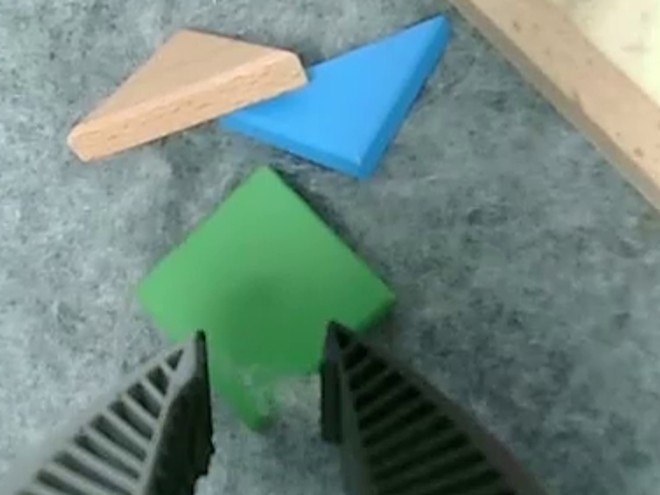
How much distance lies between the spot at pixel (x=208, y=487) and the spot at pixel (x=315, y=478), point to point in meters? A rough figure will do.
0.02

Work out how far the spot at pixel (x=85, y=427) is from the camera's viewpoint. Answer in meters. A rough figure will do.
0.10

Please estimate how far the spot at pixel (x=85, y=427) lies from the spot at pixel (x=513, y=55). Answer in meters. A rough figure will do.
0.09

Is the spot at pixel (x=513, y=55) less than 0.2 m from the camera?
yes

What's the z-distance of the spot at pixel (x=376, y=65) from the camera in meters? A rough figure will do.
0.14

